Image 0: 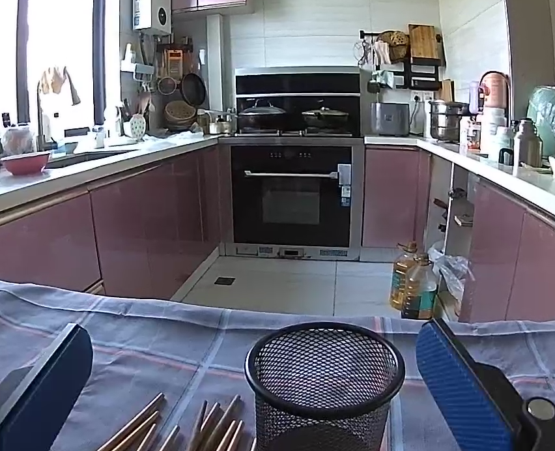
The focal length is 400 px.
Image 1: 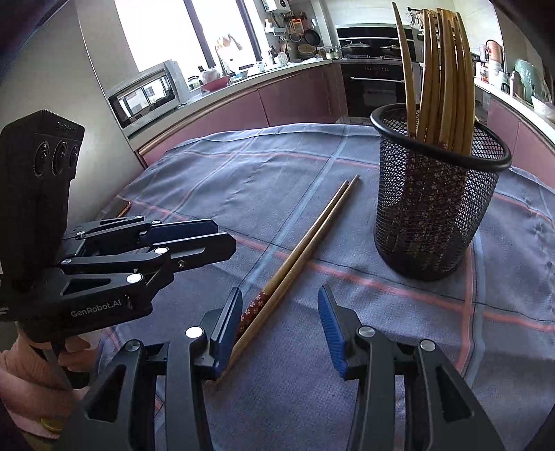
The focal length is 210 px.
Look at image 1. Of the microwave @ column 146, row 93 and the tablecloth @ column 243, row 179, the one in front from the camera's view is the tablecloth.
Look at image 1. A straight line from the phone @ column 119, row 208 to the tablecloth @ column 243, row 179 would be 0.3 m long.
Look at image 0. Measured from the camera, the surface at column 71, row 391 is 0.1 m away.
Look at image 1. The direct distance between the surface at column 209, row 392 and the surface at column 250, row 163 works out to 0.3 m.
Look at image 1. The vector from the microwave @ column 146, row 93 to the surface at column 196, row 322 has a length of 1.0 m.
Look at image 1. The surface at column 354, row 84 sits 1.7 m from the camera.
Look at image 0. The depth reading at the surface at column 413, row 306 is 1.8 m.
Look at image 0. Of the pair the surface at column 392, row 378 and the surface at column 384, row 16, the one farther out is the surface at column 384, row 16.
